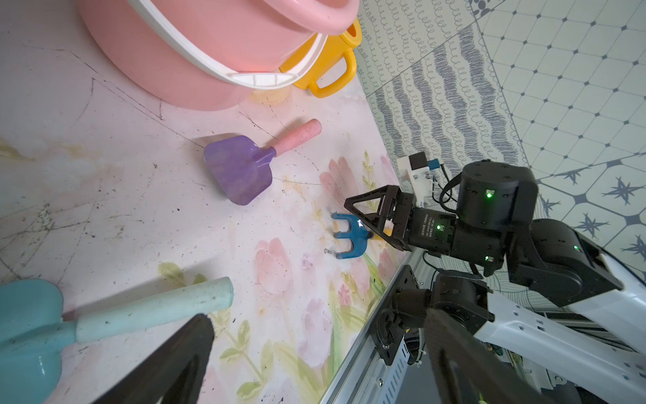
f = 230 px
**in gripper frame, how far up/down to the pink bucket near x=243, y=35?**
112 millimeters up

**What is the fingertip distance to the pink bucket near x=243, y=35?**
roughly 183 millimeters

